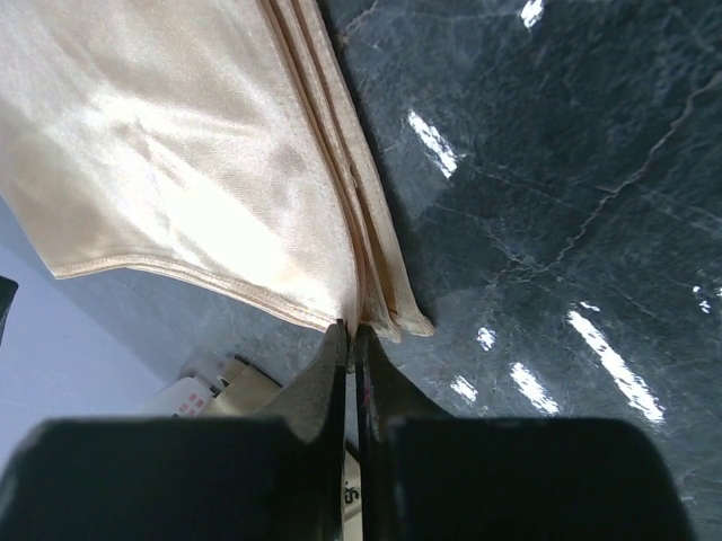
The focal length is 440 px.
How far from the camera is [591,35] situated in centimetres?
6.1

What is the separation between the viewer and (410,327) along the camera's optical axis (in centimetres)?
14.3

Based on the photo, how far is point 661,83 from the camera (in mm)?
60

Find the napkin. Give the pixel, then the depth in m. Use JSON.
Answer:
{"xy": [193, 135], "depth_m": 0.131}

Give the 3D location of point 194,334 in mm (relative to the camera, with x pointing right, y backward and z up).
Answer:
(-129, -346, -49)

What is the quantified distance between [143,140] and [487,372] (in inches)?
5.51

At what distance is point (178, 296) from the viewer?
294mm

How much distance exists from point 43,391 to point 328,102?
864 mm

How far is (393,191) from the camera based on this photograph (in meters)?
0.106

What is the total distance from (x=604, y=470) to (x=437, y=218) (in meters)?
0.078

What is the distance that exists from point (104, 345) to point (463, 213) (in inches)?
33.82

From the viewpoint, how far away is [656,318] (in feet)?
0.292

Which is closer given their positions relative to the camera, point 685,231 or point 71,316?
point 685,231

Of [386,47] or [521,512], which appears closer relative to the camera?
[521,512]

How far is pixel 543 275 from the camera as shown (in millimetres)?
98

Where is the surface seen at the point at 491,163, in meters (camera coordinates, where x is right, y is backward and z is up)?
(0.026, -0.085, 0.021)

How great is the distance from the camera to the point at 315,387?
9.2 cm

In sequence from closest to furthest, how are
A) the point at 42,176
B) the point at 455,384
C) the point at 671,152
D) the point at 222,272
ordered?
the point at 671,152, the point at 455,384, the point at 222,272, the point at 42,176
